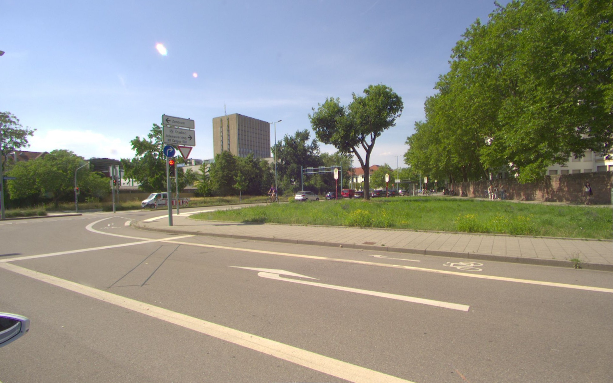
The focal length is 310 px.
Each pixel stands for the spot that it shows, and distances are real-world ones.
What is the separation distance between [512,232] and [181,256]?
976 centimetres

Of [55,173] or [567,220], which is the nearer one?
[567,220]

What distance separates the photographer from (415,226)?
37.6ft

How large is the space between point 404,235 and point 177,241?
7835 millimetres

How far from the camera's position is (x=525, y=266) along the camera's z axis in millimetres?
6791

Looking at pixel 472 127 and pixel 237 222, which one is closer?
pixel 237 222

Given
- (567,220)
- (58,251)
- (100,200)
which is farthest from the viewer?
(100,200)

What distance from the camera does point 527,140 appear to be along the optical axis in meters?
22.9

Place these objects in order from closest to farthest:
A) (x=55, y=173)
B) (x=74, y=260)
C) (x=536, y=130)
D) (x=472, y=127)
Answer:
(x=74, y=260) → (x=536, y=130) → (x=472, y=127) → (x=55, y=173)

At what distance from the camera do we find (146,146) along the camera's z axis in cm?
5463

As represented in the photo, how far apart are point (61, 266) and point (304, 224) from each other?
27.9 feet

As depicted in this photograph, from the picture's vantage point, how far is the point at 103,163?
79.4 m

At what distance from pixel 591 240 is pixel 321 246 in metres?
7.39

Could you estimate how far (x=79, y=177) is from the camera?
4240 cm

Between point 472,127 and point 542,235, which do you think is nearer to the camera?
point 542,235

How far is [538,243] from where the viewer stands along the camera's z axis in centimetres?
856

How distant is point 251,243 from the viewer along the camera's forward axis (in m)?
10.3

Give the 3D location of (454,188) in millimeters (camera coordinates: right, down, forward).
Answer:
(26773, -1575, 56713)

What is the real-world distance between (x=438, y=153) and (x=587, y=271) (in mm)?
39075

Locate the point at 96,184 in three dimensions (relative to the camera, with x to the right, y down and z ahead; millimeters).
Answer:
(-31955, -1817, 47706)

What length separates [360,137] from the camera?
2954 cm

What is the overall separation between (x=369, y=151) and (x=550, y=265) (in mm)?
24124

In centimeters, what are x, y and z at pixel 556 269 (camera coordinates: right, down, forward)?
(515, 144, 647)
